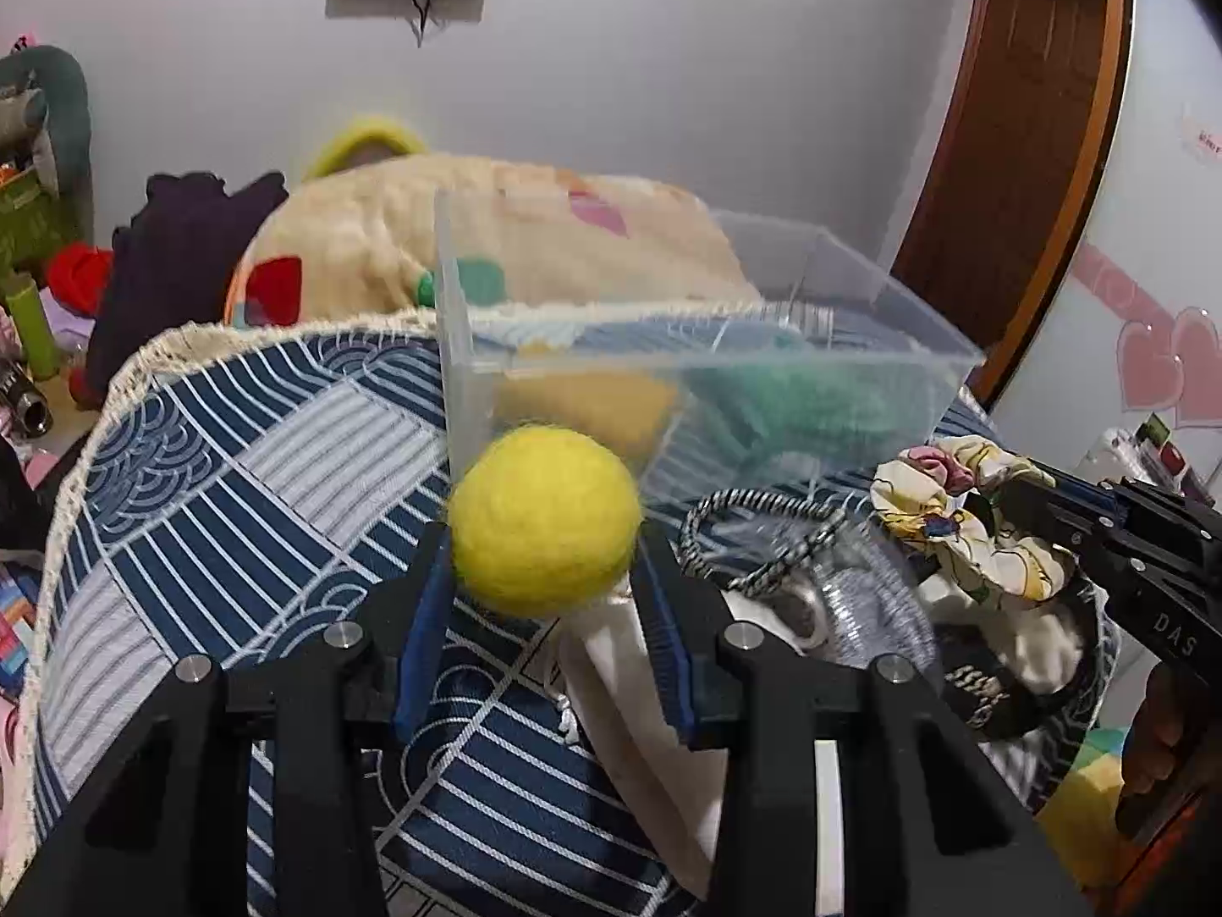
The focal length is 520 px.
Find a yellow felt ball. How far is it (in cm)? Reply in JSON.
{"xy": [546, 520], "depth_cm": 10.6}
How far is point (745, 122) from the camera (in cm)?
146.4
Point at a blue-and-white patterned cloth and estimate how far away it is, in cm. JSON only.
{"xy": [224, 469], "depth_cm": 19.2}
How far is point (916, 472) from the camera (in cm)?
16.2
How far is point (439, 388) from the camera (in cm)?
25.4
